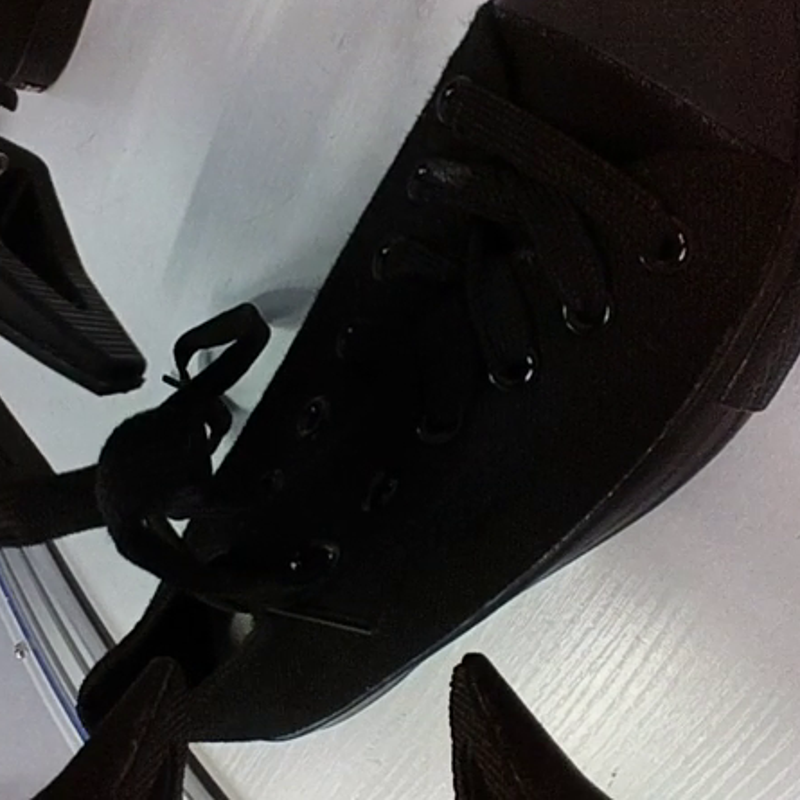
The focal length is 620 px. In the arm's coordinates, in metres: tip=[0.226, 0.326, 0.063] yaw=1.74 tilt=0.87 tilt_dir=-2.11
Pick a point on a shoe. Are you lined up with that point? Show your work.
Shoe: at (581, 274)
Going straight down, the gripper lands at: (432, 628)
Error right in the picture ≈ 0.035 m
Error up in the picture ≈ 0.066 m
Picture right, in the arm's axes = (cos(yaw), sin(yaw)) = (cos(1.74), sin(1.74)) = (-0.168, 0.986)
Picture up, in the arm's axes = (-sin(yaw), cos(yaw)) = (-0.986, -0.168)
Move = error right × picture right + error up × picture up = 0.035 × (-0.168, 0.986) + 0.066 × (-0.986, -0.168) = (-0.071, 0.023) m
New position = tip + move = (0.226, 0.326) + (-0.071, 0.023) = (0.155, 0.349) m
Length of the move = √((-0.071)² + 0.023²) = 0.075 m
Lined up (within 0.02 m)? 0.075 ≥ 0.02, so no
